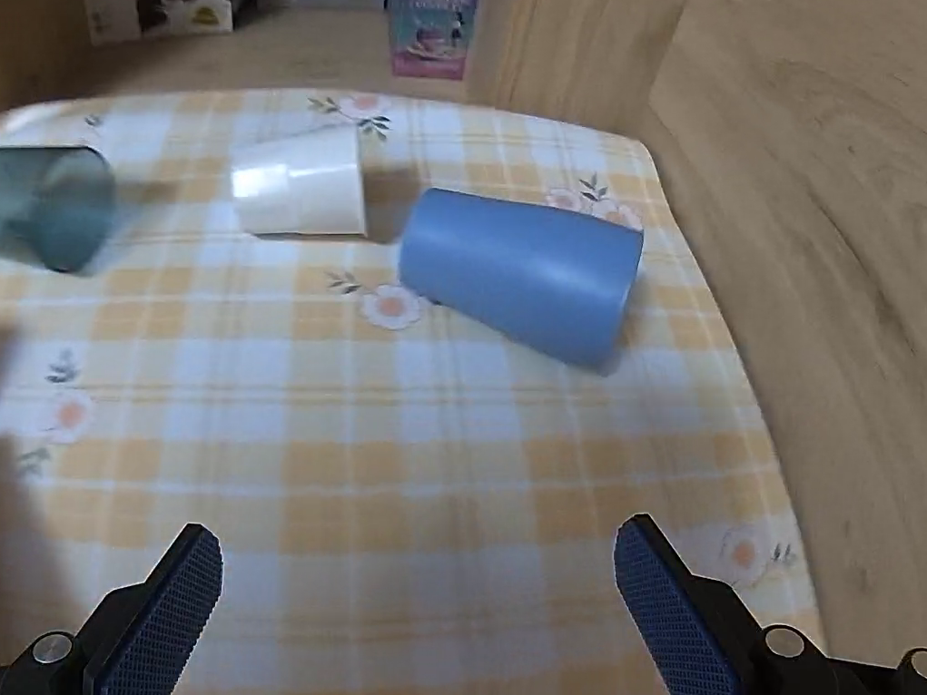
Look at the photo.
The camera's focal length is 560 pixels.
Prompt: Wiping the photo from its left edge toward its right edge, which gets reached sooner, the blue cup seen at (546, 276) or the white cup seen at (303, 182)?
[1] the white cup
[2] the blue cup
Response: 1

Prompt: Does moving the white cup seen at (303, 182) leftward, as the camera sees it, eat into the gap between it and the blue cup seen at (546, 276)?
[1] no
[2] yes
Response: 1

